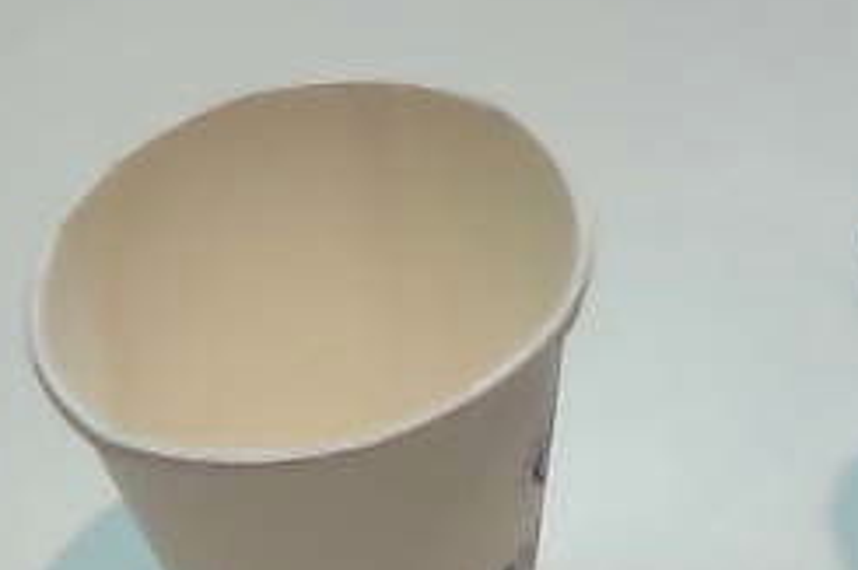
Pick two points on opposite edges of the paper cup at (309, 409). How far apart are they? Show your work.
True span ≈ 6.5 cm
Opposite edges: (36, 362), (543, 451)
Span in pixels = √((543 − 36)² + (451 − 362)²) = 515 px
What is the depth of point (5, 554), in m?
0.292
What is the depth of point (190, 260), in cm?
23.2
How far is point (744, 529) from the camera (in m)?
0.268
